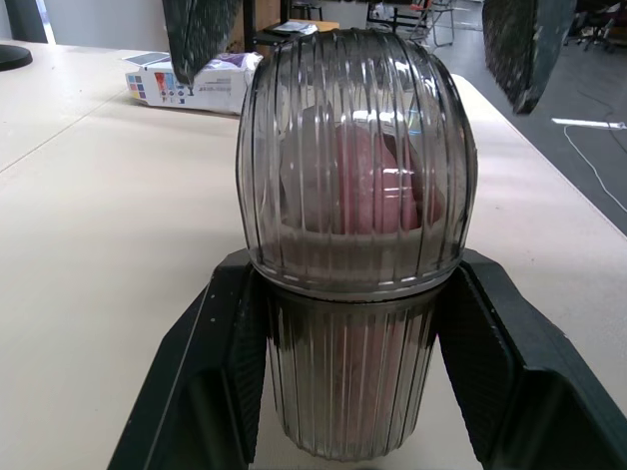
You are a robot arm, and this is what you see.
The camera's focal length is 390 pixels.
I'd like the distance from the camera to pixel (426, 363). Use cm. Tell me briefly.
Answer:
Maybe 8.8cm.
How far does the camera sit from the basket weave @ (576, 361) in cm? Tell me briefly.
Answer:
I can't find the basket weave in this picture.
